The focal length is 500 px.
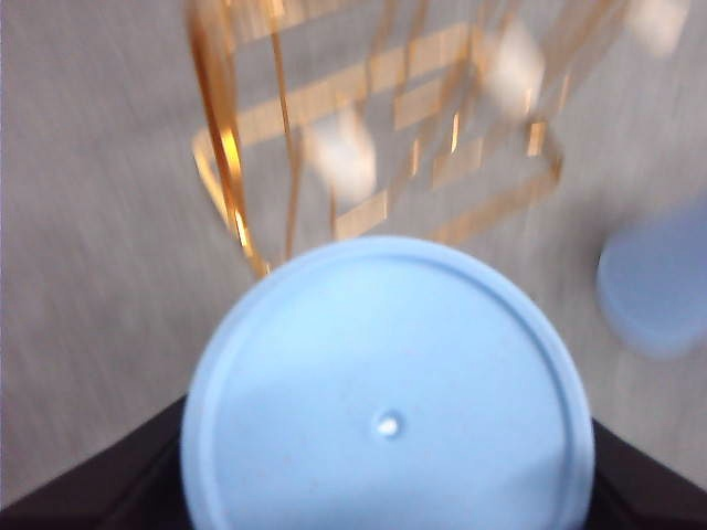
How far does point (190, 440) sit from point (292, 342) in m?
0.019

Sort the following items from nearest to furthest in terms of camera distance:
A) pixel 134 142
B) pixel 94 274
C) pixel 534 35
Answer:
1. pixel 94 274
2. pixel 134 142
3. pixel 534 35

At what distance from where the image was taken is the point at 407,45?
38.9 centimetres

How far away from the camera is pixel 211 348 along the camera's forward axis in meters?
0.073

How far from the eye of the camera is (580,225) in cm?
36.5

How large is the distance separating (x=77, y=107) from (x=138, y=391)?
0.194 metres

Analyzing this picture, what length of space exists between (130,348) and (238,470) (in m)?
0.253

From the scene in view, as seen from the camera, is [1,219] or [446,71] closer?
[1,219]

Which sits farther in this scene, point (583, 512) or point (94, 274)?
point (94, 274)

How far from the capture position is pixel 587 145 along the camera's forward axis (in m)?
0.389

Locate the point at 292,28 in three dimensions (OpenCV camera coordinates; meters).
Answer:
(-0.057, -0.177, 0.378)

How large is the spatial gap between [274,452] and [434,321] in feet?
0.098

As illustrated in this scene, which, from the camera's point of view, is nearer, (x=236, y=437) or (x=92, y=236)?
(x=236, y=437)

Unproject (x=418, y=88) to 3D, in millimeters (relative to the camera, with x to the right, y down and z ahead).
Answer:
(38, -133, 380)

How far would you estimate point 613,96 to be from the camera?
0.409 m

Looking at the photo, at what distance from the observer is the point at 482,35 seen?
0.405m

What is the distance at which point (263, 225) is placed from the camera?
1.071ft

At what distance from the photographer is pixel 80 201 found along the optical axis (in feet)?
1.033

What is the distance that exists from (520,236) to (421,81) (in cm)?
14.0

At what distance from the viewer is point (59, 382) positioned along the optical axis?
0.915ft

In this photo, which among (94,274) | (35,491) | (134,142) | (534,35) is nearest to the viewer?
(35,491)

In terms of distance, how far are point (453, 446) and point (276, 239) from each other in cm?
26.6

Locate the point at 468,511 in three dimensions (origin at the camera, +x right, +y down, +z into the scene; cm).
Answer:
(1.4, 3.4, 7.0)
